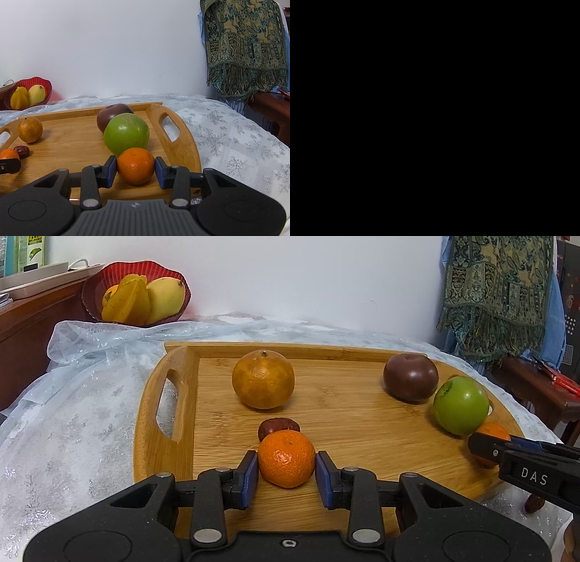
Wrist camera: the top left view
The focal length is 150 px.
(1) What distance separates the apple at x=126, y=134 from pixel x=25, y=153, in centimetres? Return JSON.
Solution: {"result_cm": 17.6}
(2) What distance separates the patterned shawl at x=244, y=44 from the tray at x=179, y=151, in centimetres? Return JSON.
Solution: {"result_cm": 66.8}
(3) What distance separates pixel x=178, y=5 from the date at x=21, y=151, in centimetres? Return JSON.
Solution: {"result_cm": 76.5}
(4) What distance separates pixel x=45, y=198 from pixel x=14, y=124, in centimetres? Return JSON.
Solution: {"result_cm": 33.4}
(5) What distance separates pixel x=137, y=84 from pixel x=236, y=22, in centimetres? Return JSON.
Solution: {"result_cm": 55.2}
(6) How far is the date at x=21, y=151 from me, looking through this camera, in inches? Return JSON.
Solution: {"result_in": 7.3}
